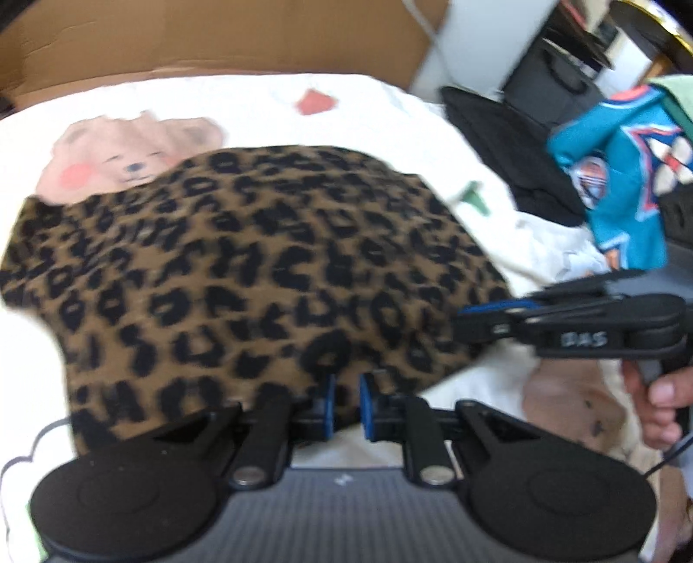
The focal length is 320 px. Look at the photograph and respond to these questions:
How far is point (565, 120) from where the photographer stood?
2.081ft

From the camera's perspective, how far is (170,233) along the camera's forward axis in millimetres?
154

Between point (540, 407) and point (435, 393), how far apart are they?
0.102m

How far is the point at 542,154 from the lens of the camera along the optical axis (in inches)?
17.21

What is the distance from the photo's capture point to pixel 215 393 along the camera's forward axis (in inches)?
5.35

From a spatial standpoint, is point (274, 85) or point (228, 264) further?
point (274, 85)

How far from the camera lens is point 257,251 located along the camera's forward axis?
165mm

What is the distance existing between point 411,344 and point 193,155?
0.236m

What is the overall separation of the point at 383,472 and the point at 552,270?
1.131 feet

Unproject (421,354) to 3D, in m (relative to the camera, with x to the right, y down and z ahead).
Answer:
(0.046, 0.029, 0.189)

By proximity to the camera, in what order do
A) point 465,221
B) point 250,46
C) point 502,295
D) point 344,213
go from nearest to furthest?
point 344,213
point 502,295
point 465,221
point 250,46

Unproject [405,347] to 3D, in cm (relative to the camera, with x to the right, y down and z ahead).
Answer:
(3.5, 2.4, 18.5)

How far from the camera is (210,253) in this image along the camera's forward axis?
15.5cm

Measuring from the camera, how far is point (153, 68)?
33.3cm

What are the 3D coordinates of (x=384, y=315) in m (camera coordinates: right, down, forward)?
(0.022, 0.006, 0.179)

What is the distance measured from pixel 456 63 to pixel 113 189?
1.859ft

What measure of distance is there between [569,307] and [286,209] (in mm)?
161

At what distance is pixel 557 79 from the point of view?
55.6 centimetres

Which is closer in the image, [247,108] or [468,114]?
[247,108]

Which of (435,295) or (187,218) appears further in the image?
(435,295)

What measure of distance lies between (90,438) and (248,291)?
0.113m

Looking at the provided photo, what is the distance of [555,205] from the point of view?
37.3 centimetres

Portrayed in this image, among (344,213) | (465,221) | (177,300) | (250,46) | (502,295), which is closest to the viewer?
(177,300)
